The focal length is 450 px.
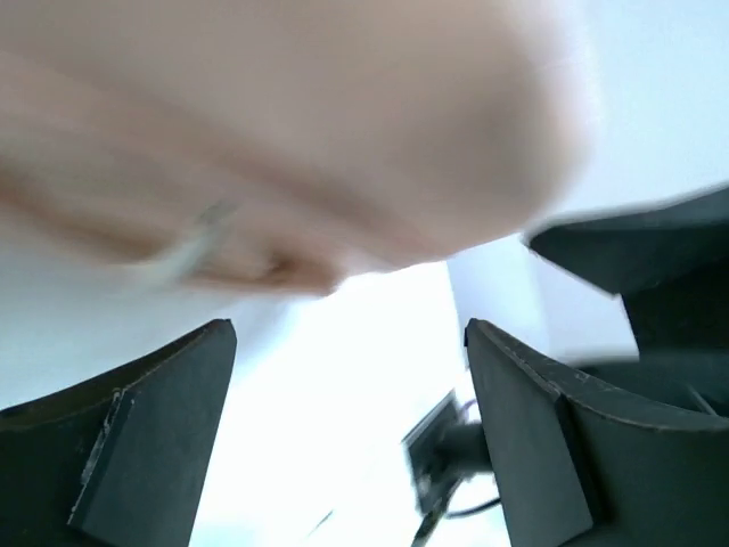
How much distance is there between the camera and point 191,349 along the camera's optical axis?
11.3cm

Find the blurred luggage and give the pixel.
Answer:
(286, 127)

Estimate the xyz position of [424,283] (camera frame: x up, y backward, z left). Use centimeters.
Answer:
(0.0, -66.2, -9.0)

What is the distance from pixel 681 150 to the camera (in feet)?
2.29

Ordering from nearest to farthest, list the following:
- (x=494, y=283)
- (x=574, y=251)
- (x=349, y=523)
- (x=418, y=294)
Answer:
(x=574, y=251), (x=349, y=523), (x=418, y=294), (x=494, y=283)

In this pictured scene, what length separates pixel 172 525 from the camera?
0.10 metres

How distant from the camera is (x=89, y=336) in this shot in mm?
208

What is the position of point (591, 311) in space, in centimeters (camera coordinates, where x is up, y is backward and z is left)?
(-4.9, -75.9, -39.7)

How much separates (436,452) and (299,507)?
0.27m

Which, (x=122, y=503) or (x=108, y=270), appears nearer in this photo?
(x=122, y=503)

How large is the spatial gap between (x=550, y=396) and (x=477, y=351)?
0.174 feet

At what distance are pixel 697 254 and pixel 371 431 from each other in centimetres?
33.3

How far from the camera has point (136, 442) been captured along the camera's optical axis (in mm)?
86

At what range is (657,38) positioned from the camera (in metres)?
0.71

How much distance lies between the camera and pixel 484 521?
653mm

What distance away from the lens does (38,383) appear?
0.608ft

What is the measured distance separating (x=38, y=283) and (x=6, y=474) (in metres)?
0.17

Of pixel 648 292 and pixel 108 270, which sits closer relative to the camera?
pixel 648 292
